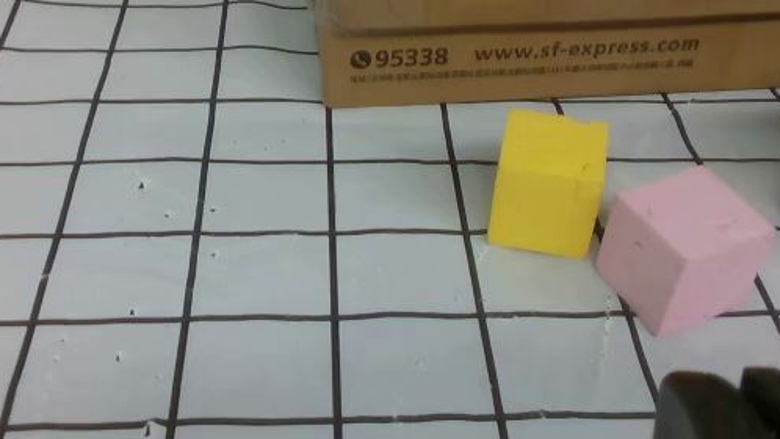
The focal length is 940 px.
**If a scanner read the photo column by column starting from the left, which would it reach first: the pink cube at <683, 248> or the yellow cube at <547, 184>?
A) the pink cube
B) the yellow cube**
B)

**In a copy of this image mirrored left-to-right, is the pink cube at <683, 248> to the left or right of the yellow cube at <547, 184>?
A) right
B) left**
B)

